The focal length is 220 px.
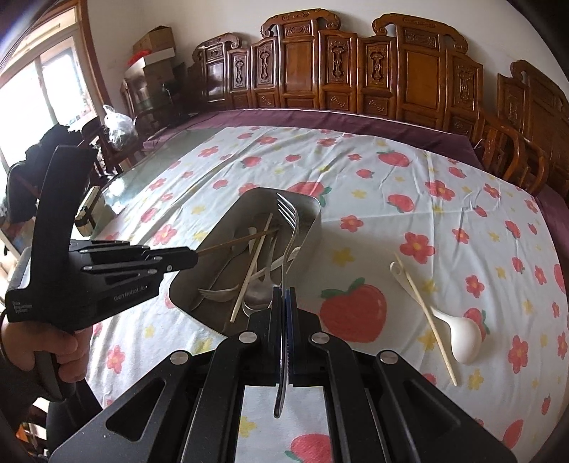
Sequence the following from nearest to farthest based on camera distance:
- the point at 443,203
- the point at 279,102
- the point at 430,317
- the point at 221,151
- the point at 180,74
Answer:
the point at 430,317, the point at 443,203, the point at 221,151, the point at 279,102, the point at 180,74

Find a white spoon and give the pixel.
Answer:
[459, 331]

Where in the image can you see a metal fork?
(294, 226)

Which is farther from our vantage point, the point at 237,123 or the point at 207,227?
the point at 237,123

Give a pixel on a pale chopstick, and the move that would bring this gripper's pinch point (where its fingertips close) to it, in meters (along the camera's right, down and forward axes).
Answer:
(425, 310), offset (0.167, 0.046, 0.082)

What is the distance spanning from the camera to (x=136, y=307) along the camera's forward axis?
10.70 inches

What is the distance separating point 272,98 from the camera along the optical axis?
1196 millimetres

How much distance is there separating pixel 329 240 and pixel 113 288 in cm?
26.9

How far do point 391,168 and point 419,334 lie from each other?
345 millimetres

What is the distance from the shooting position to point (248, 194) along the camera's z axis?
12.70 inches

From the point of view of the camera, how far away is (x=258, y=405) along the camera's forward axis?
6.98 inches

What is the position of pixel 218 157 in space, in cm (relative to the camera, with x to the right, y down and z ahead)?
(-17.5, -22.3, 54.6)

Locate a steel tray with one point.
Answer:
[313,210]

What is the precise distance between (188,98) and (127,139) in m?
0.621

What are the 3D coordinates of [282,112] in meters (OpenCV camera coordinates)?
(-0.003, -0.726, 1.100)

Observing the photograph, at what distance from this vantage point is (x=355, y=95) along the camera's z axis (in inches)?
37.30

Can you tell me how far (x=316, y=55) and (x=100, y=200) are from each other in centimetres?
125.8

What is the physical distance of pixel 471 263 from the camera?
0.780ft

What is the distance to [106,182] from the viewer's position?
941mm

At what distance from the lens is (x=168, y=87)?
1206 mm

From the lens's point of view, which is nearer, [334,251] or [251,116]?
[334,251]
